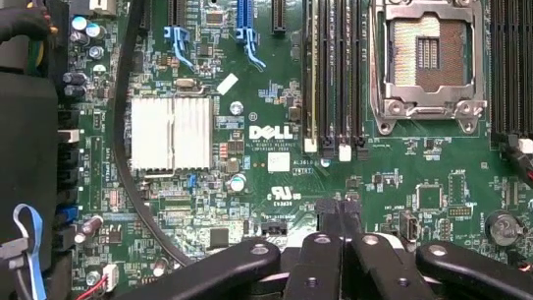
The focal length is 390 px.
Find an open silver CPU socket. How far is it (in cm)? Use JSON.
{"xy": [426, 55], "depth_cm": 24.9}
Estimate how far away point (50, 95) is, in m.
0.198
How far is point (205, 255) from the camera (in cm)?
23.1
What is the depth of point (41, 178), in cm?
18.8
